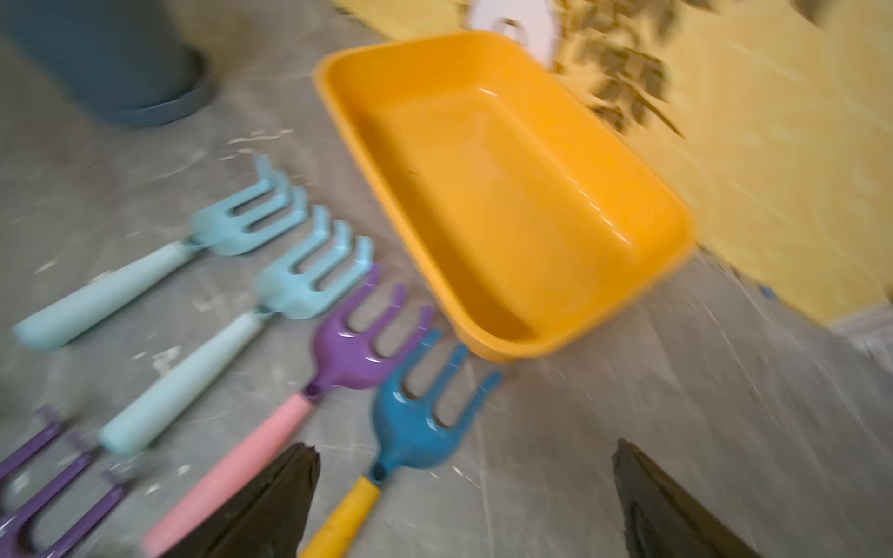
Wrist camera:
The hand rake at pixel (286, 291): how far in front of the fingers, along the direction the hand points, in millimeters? 181
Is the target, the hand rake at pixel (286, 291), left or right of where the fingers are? left
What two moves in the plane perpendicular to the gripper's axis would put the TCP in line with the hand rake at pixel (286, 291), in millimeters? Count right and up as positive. (-152, -45)
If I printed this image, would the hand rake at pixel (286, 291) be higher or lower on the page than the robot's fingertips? higher
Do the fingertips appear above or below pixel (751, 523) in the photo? above
